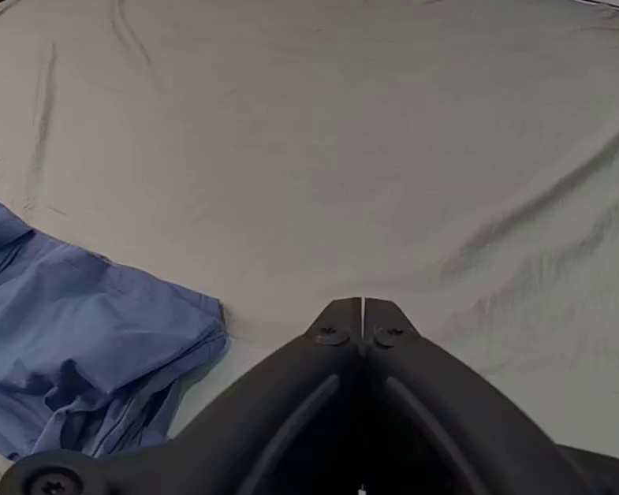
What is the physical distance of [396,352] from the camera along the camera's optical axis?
9.1 centimetres

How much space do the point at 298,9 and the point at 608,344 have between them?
2.709ft

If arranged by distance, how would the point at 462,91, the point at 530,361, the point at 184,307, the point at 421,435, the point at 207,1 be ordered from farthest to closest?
the point at 207,1 > the point at 462,91 > the point at 184,307 > the point at 530,361 > the point at 421,435

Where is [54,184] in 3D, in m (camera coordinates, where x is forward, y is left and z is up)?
(0.438, 0.276, 0.051)

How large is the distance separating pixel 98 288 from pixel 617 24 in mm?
1232

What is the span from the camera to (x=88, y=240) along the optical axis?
387 mm

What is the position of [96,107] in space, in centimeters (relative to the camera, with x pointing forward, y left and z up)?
(54.7, 29.3, 17.1)

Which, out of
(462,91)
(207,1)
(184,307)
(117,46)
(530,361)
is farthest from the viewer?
(207,1)

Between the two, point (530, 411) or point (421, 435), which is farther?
point (530, 411)

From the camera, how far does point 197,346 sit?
0.310 meters

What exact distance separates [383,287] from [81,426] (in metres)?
0.241

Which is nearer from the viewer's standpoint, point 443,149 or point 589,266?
point 589,266

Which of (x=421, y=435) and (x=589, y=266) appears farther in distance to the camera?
(x=589, y=266)

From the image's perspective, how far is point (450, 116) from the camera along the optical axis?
1.738 ft

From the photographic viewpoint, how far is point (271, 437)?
73 millimetres

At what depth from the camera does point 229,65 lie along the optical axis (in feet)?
2.092

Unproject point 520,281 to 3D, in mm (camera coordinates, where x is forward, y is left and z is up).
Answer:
(348, -172, -36)

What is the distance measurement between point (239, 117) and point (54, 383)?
1.237 feet

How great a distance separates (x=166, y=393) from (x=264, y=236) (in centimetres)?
16.2

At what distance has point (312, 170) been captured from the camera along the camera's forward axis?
457 mm

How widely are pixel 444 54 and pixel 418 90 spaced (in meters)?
0.153

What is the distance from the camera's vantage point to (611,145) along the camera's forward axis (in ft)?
1.553

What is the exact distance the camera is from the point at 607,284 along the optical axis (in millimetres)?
336
